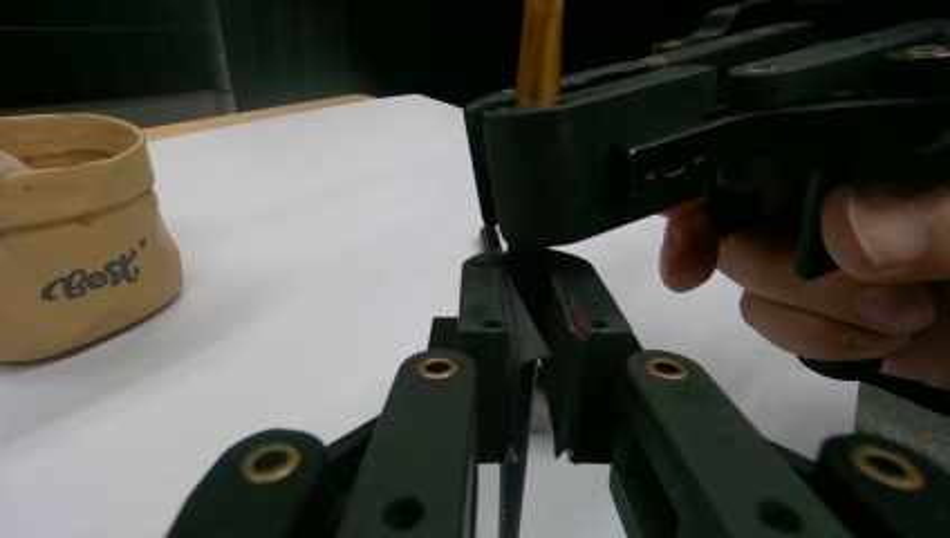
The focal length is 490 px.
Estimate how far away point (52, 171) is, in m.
0.17
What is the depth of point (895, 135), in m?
0.07
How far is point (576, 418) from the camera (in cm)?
7.1
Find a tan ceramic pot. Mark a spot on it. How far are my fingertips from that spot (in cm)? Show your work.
Where the fingertips would meet: pixel (517, 302), depth ≈ 11.4 cm
Tan ceramic pot: pixel (90, 261), depth ≈ 18.7 cm
Forward = object depth - fingertip depth = 18.7 - 11.4 = 7.3 cm
Right of the fingertips ≈ -15.9 cm
Down from the fingertips ≈ -1.1 cm
Straight-line distance = sqrt(forward^2 + right^2 + down^2) = sqrt(7.3^2 + (-15.9)^2 + (-1.1)^2) = 17.5 cm
